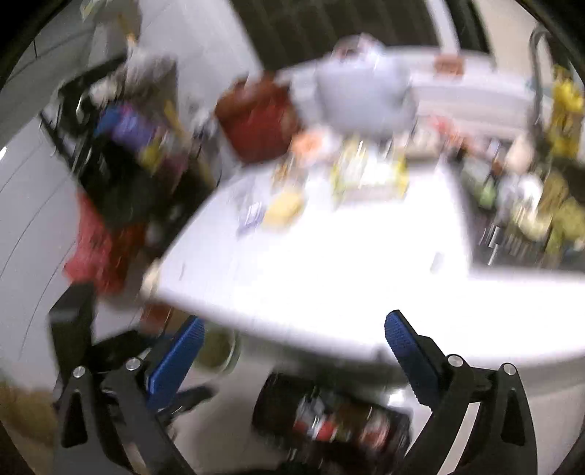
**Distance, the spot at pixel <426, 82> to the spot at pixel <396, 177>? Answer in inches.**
14.8 inches.

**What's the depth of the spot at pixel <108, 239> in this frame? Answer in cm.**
83.7 centimeters.

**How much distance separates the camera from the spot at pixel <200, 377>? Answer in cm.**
101.3 centimeters.

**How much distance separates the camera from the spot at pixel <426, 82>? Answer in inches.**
14.6 inches.

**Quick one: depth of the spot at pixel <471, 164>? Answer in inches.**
11.8 inches.

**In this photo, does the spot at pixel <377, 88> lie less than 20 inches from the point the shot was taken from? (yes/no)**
Yes.

